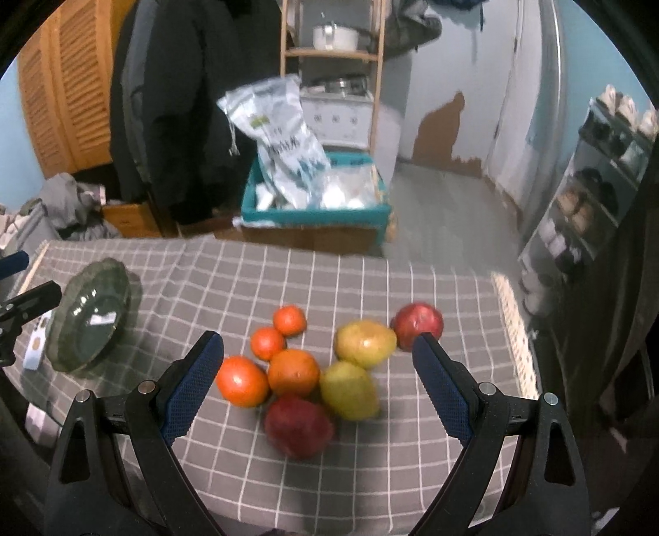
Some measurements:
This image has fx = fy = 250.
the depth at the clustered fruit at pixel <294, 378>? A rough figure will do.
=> approx. 26 centimeters
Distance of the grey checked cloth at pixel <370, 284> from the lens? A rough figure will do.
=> approx. 39 centimeters
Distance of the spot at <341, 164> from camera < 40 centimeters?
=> no
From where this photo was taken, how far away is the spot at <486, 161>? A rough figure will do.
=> approx. 143 centimeters
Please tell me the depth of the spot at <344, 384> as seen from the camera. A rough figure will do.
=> approx. 25 centimeters
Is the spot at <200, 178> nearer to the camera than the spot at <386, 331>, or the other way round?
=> the spot at <386, 331>
